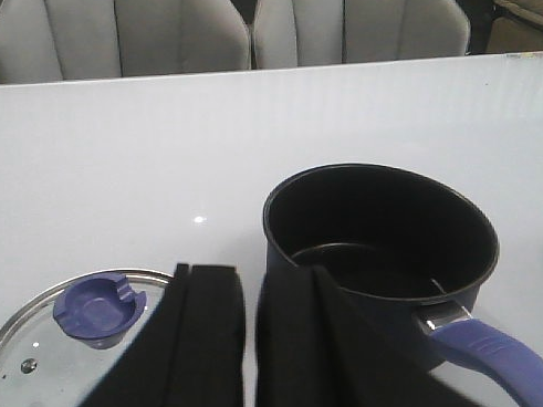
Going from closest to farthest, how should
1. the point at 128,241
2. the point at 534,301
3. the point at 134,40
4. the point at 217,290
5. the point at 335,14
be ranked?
1. the point at 217,290
2. the point at 534,301
3. the point at 128,241
4. the point at 134,40
5. the point at 335,14

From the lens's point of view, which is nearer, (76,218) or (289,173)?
(76,218)

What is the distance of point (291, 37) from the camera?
1.16m

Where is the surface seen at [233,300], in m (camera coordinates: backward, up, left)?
(-0.097, -0.017, 0.007)

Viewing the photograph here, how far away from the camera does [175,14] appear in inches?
42.87

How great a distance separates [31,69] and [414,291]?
837 mm

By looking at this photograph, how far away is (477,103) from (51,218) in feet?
2.08

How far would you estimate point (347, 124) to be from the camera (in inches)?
29.80

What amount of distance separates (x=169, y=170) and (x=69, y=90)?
0.965 feet

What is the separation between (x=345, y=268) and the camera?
49.4 centimetres

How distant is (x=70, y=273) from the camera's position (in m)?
0.48

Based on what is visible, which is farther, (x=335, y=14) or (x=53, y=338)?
(x=335, y=14)

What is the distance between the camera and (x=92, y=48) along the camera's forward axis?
1.08 meters

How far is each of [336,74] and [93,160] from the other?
0.46 metres

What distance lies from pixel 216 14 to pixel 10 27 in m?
0.38

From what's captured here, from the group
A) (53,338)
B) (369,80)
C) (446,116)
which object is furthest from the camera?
(369,80)

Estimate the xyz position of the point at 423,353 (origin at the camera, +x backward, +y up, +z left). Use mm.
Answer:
(-377, -100, -102)

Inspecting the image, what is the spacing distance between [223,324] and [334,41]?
1212 millimetres

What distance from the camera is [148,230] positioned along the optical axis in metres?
0.54

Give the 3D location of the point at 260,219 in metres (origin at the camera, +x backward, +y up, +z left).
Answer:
(-0.556, -0.016, 0.011)

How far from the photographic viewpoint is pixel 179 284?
0.332ft

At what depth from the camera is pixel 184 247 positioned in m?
0.52

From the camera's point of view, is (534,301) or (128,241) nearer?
(534,301)
